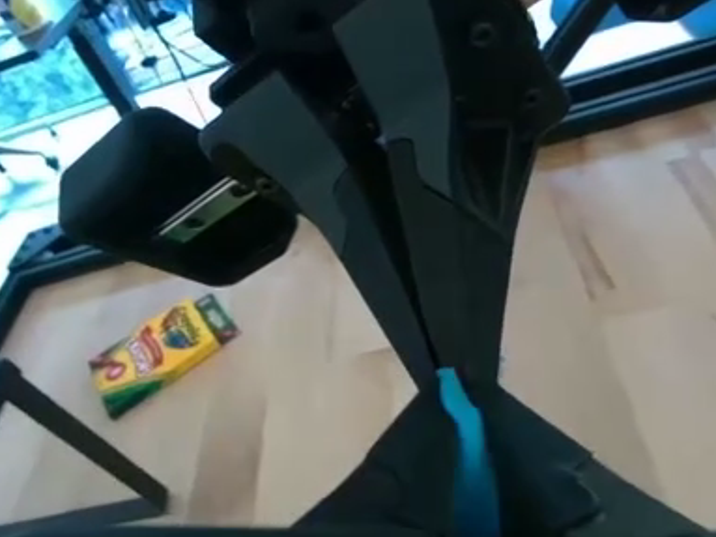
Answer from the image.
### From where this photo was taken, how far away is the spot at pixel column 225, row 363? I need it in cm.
47.6

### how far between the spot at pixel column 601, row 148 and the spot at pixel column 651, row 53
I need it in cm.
12.5

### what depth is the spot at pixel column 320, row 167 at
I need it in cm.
13.6

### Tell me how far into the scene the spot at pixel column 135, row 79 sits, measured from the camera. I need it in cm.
225.0

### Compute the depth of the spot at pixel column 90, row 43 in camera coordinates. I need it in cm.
195.8

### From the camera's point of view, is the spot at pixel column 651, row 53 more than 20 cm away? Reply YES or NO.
YES

